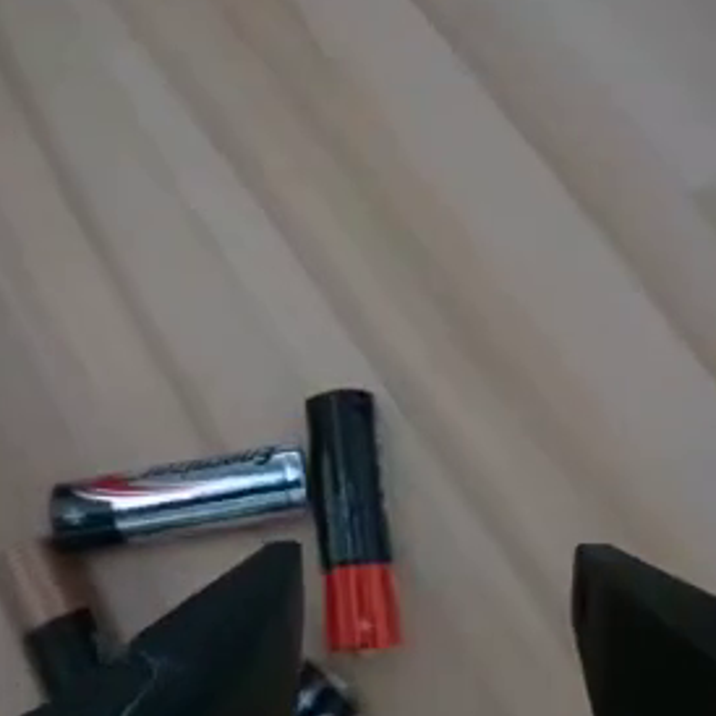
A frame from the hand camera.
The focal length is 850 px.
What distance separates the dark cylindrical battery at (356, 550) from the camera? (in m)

0.156 m

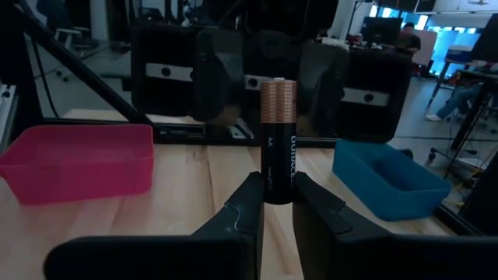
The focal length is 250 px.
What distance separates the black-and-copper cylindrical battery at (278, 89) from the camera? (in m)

0.101 m

